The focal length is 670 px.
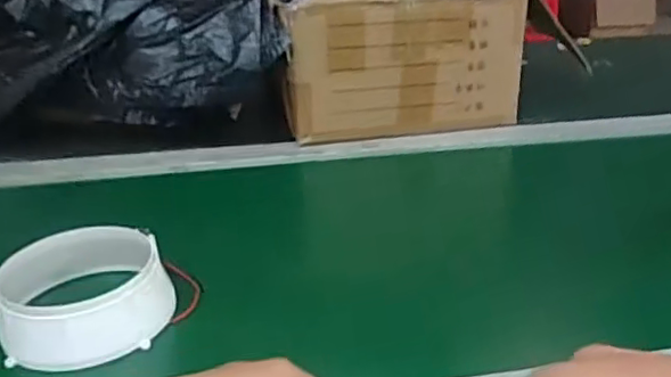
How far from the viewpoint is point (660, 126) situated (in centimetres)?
81.8

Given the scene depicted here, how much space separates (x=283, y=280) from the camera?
883 mm

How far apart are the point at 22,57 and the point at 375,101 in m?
0.39

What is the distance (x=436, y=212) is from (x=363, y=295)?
15.0cm

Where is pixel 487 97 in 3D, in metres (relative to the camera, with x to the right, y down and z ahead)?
(0.191, -0.114, 0.834)

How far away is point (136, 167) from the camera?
30.87 inches

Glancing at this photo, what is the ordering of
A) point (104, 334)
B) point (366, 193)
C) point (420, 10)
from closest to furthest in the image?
point (104, 334) → point (420, 10) → point (366, 193)

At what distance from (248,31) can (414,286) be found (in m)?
0.40

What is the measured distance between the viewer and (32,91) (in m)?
0.79

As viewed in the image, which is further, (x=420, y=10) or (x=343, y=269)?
(x=343, y=269)

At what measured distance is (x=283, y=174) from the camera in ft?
2.85

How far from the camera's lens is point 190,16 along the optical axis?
2.518 feet

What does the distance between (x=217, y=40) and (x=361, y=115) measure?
0.606 ft

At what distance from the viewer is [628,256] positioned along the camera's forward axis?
842mm

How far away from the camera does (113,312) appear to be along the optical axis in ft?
1.67

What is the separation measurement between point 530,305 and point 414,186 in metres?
0.23

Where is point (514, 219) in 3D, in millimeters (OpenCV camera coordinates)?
(244, 42, 895)

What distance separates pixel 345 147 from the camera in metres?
0.83

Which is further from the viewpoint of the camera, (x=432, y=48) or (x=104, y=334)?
(x=432, y=48)

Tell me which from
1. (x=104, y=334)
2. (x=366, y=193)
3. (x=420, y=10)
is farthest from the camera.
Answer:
(x=366, y=193)

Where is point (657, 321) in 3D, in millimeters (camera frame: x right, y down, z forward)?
(415, 171, 822)

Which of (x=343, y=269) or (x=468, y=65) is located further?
(x=343, y=269)

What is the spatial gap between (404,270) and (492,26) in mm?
338
